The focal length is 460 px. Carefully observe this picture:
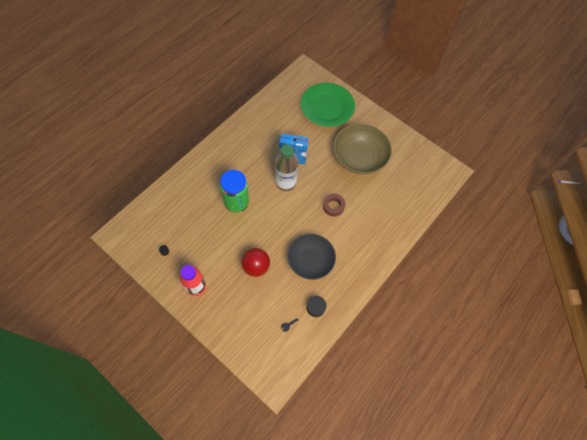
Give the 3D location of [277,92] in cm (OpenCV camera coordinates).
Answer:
(-4.4, -35.9, 129.5)

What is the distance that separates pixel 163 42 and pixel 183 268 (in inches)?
61.36

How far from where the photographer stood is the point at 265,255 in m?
1.035

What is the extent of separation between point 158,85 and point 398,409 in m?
1.639

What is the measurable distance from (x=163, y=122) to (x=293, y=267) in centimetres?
118.2

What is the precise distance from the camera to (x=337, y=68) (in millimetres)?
2127

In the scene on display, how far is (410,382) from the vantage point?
1.570m

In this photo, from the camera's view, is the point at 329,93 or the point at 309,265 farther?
the point at 329,93

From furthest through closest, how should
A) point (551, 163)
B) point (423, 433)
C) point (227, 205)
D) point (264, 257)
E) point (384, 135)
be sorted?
point (551, 163), point (423, 433), point (384, 135), point (227, 205), point (264, 257)

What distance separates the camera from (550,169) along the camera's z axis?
5.669 ft

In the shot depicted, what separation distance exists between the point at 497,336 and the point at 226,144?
1.178 metres

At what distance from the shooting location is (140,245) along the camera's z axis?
3.587 ft

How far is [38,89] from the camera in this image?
2.013 metres

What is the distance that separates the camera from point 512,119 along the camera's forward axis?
6.708ft

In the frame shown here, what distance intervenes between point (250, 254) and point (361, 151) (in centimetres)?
42.5

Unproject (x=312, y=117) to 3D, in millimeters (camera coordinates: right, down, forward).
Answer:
(53, -278, 1250)

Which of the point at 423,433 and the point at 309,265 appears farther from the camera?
the point at 423,433

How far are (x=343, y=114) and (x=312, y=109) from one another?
0.086m

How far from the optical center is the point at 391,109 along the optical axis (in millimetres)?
2042

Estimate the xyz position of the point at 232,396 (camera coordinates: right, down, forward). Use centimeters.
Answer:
(-20.1, 58.7, 153.0)

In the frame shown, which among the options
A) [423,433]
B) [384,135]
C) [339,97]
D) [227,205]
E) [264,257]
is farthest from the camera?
[423,433]

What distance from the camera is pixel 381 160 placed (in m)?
1.196
